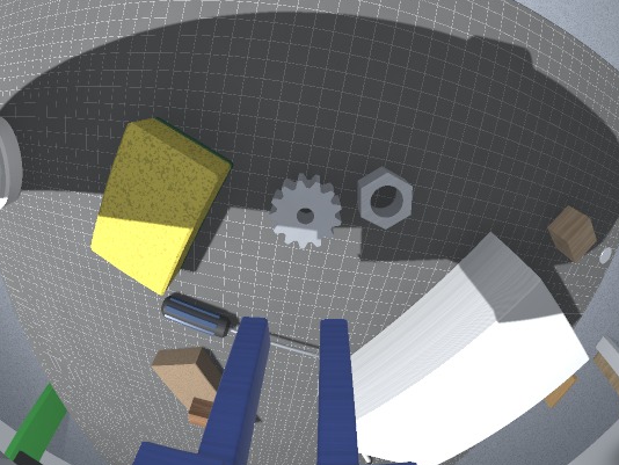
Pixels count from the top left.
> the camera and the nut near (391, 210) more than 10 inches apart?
No
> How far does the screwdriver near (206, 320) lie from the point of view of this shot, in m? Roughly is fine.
0.23
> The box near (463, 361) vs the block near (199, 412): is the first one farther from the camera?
No
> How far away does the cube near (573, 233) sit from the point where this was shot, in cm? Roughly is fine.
18
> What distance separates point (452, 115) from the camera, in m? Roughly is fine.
0.17
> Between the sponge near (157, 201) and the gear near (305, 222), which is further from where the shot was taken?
gear
